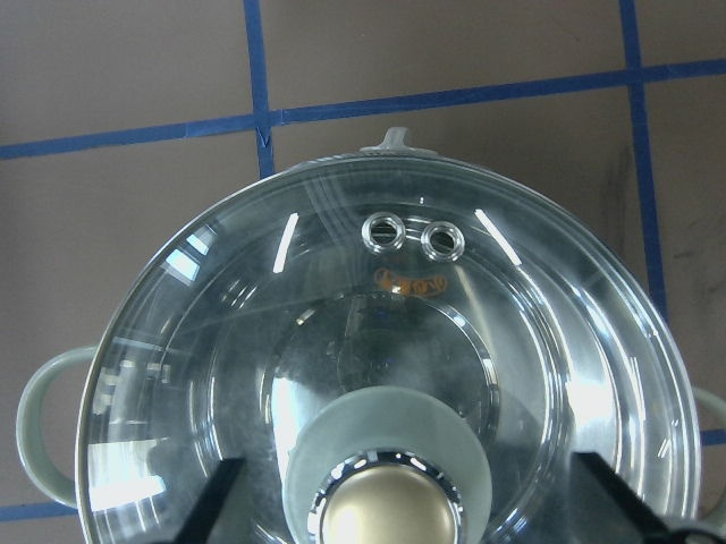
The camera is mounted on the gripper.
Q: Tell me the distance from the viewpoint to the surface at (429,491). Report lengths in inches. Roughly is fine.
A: It's 5 in away.
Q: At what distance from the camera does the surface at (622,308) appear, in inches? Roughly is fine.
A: Its depth is about 8 in.
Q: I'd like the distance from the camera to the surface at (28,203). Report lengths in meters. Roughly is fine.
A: About 0.34 m from the camera.
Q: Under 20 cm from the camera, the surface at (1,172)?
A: no
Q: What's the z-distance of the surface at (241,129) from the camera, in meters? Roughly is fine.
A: Roughly 0.34 m from the viewpoint.
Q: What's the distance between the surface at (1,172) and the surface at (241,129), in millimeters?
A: I'd say 160 mm.
